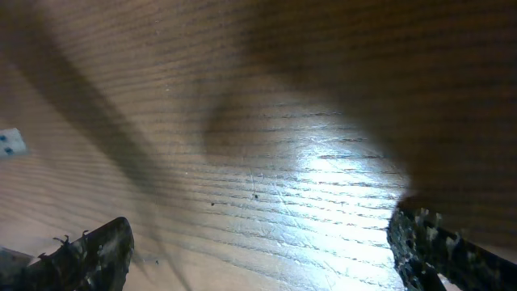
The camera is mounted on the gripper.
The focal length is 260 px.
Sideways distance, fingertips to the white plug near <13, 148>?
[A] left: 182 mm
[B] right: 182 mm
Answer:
[A] left: 182 mm
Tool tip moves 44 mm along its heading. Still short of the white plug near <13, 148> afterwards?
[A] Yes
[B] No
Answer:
[A] Yes
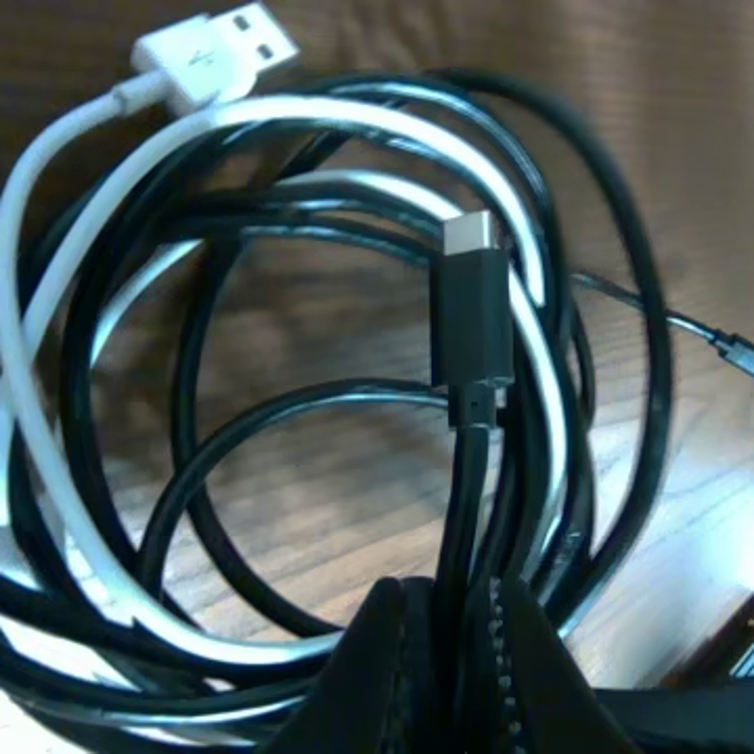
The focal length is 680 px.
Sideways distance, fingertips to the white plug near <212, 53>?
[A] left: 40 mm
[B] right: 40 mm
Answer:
[A] left: 40 mm
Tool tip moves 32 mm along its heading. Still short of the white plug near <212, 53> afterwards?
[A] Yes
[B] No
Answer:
[A] Yes
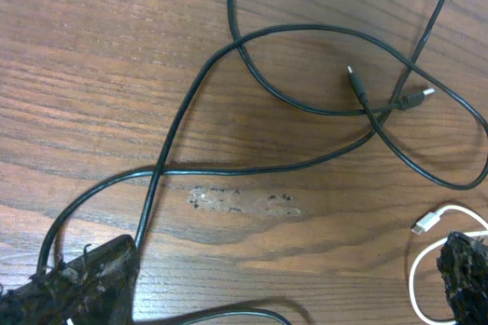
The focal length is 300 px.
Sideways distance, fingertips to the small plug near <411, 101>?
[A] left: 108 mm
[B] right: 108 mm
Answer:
[B] right: 108 mm
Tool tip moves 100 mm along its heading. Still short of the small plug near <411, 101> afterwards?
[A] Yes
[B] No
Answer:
[A] Yes
